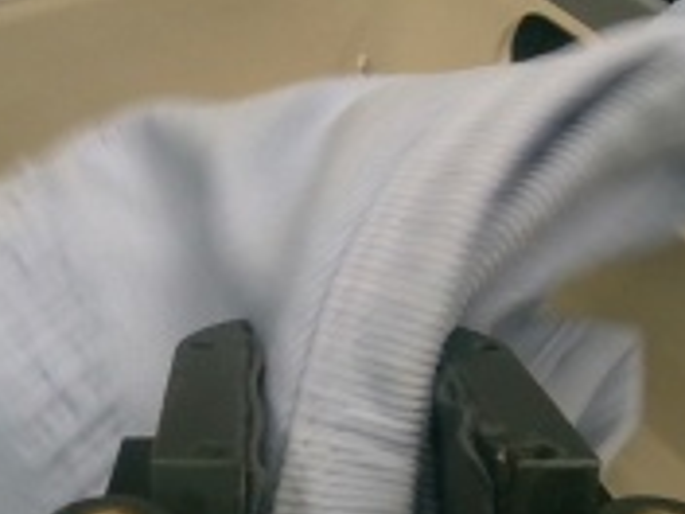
In terms of depth, which comes first from the camera: the point at (142, 9) or the point at (126, 379)?

the point at (126, 379)

Does the camera see the point at (379, 352) from a shorter distance than the point at (60, 83)? Write 1 for yes and 0 for no.

1

Could you estimate how far the point at (683, 48) is from the camera in centimetres?

approximately 10.2 cm

